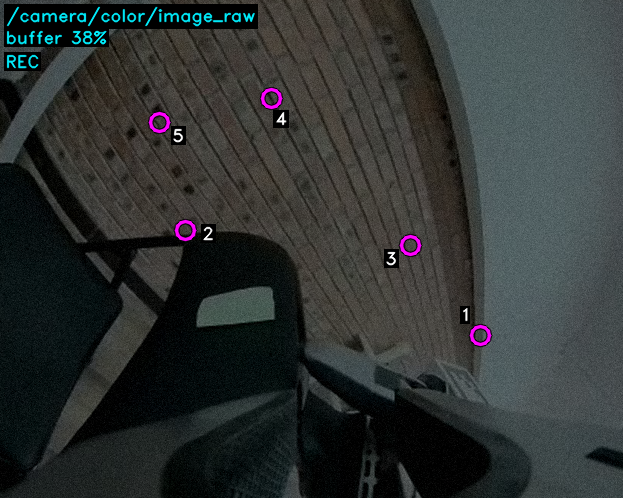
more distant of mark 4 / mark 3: Mark 3.
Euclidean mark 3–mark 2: 0.897m.
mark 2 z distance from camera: 0.801m.
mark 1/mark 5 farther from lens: Mark 1.
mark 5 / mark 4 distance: 0.362m.
